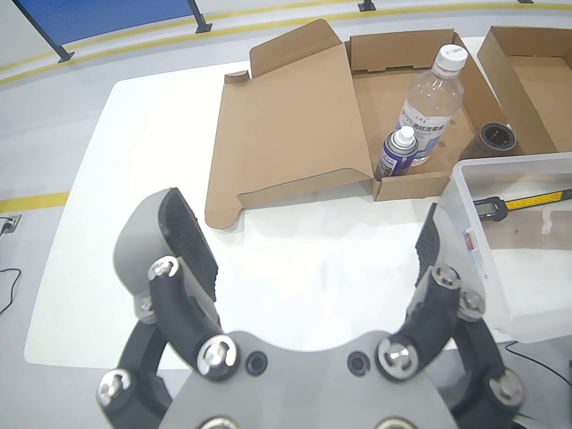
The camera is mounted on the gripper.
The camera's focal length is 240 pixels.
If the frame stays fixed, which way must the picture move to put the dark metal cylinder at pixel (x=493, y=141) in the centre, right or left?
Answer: left
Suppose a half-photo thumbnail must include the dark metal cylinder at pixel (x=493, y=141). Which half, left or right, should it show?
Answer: right
